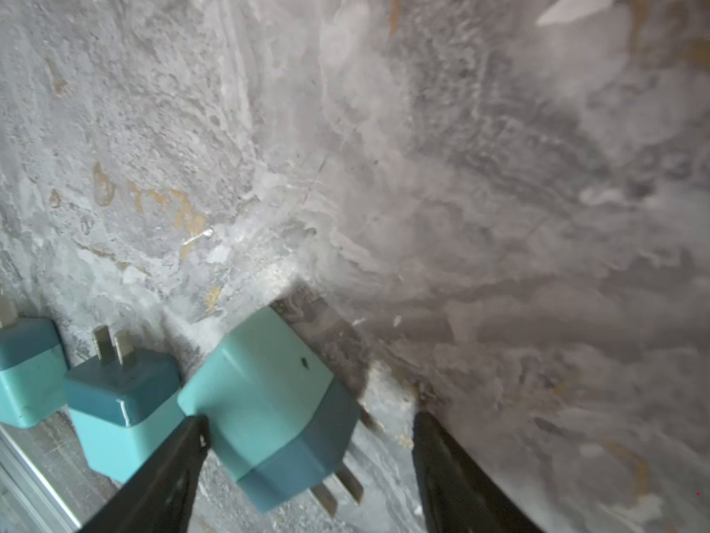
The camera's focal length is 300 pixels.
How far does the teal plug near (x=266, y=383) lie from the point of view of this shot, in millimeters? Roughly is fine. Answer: Roughly 81 millimeters
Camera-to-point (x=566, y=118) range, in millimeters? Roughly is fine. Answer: Roughly 74 millimeters
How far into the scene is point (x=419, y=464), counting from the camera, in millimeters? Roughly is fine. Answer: Roughly 96 millimeters
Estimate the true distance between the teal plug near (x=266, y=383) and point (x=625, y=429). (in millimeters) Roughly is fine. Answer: Roughly 94 millimeters
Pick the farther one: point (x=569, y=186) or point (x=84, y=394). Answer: Point (x=84, y=394)
